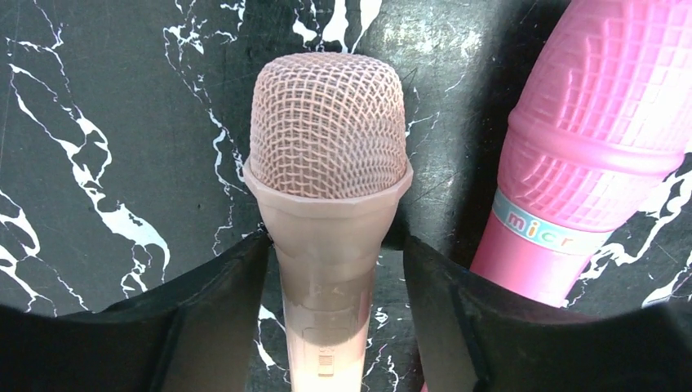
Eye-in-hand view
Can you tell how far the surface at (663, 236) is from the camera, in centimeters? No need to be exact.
15 centimeters
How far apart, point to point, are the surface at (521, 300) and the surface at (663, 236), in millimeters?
123 millimeters
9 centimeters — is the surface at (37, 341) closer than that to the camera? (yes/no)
Yes
